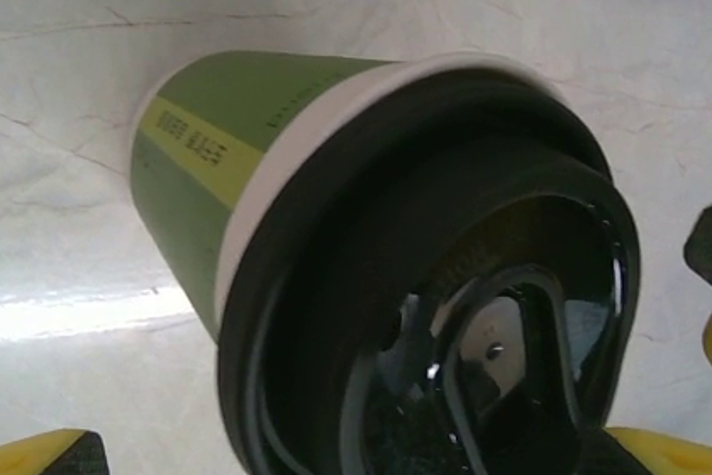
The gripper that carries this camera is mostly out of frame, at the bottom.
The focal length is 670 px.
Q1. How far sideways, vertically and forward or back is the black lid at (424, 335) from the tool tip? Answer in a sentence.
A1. In the tool frame, the black lid at (424, 335) is offset from the fingertips by 13 mm to the right, 10 mm up and 16 mm forward.

